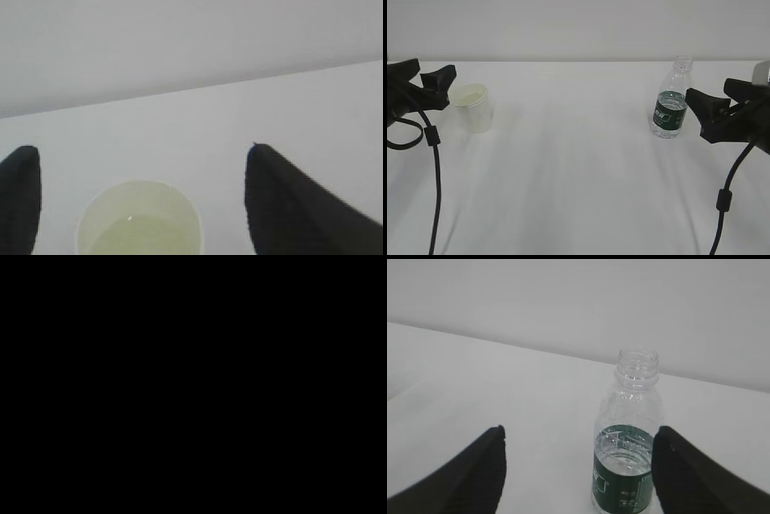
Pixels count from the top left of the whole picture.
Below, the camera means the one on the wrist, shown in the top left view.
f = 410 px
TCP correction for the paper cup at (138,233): 0 in left / 6 in down.
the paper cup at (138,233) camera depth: 12 in.
